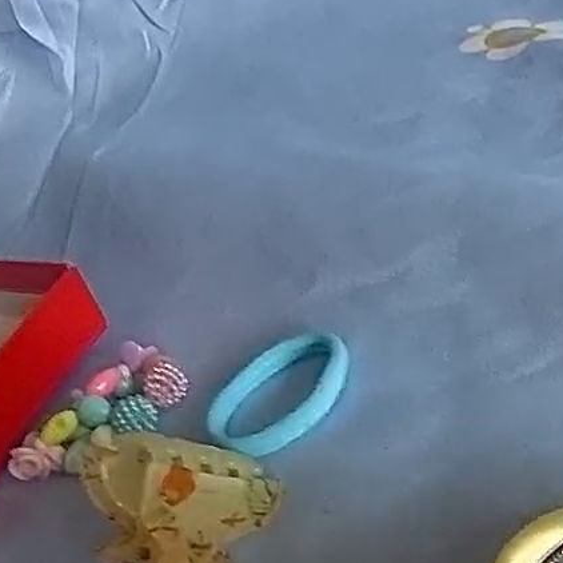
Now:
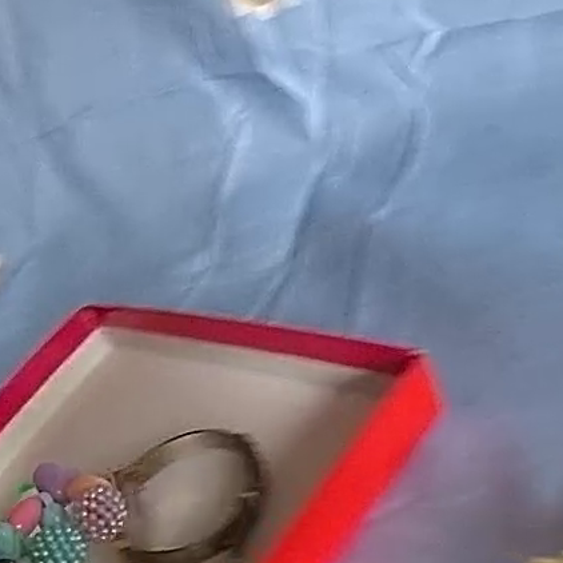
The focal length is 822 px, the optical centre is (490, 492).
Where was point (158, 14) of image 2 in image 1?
out of view
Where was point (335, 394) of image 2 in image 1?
[10, 319]
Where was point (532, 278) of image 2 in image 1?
[204, 192]
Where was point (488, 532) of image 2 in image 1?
hidden
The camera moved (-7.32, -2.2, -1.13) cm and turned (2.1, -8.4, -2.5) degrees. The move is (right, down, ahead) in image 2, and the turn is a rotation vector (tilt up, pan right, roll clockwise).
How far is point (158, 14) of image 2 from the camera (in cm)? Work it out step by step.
Match in image 1: out of view, so can't triangulate
Estimated depth: about 43.3 cm
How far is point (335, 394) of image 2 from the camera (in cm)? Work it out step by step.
Match in image 1: (10, 319)
Lens distortion: too large to triangulate
Estimated depth: about 29.9 cm
